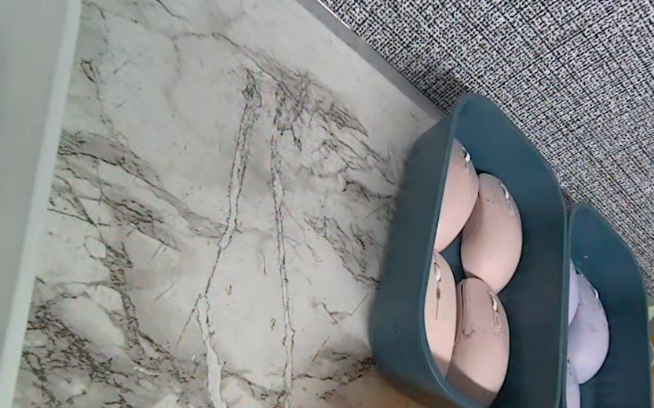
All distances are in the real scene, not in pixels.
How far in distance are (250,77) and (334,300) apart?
0.495 ft

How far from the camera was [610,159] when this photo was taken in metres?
0.54

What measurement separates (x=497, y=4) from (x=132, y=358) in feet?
1.21

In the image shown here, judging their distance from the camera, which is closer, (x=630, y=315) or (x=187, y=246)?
(x=187, y=246)

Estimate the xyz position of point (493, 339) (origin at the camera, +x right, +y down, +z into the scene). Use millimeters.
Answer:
(130, 98, 388)

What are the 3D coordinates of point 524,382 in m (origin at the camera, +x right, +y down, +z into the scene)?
(0.158, 0.133, 0.394)

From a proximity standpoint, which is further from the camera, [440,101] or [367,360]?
[440,101]

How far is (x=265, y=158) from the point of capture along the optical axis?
1.158 feet

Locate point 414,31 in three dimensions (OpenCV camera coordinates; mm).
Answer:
(81, -141, 469)

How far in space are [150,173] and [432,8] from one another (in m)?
0.28

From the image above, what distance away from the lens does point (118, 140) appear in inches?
11.80

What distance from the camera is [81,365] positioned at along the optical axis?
256 millimetres

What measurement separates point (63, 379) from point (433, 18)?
0.37m

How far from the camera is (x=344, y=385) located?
33.8 cm

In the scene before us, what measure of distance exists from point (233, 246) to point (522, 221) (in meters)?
0.29

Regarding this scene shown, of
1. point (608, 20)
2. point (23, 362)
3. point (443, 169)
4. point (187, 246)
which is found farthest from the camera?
point (608, 20)

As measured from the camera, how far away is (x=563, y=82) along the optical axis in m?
0.48

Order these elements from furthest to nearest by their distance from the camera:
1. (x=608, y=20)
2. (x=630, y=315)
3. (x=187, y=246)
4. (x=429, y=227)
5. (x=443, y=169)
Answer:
(x=630, y=315), (x=608, y=20), (x=443, y=169), (x=429, y=227), (x=187, y=246)

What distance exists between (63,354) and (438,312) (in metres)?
0.23

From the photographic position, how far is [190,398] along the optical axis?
0.28m

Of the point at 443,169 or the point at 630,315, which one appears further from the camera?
the point at 630,315

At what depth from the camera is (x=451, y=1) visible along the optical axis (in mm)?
442

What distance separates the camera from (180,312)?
0.29 m
